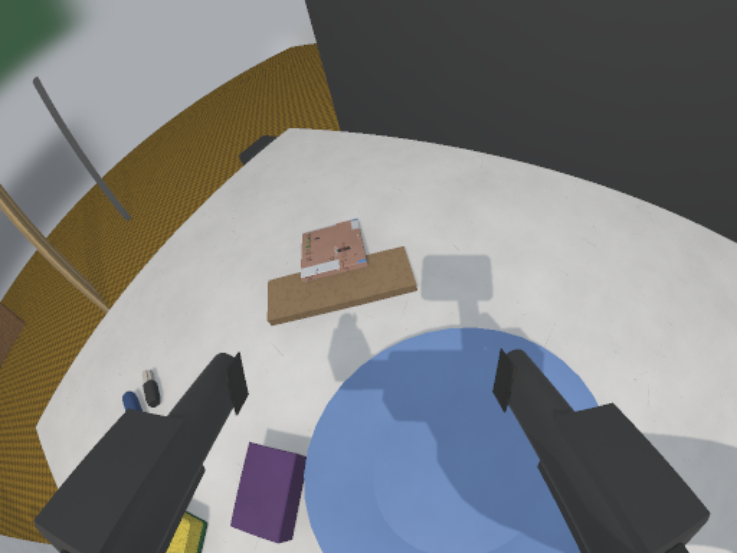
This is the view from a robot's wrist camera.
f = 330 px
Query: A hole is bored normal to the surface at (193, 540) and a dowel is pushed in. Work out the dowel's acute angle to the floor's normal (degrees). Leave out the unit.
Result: 90
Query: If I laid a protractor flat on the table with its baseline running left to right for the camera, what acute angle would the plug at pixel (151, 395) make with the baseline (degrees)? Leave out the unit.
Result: 55
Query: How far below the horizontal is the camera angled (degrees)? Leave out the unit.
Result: 52
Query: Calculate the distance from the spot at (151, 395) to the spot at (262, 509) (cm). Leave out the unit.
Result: 16
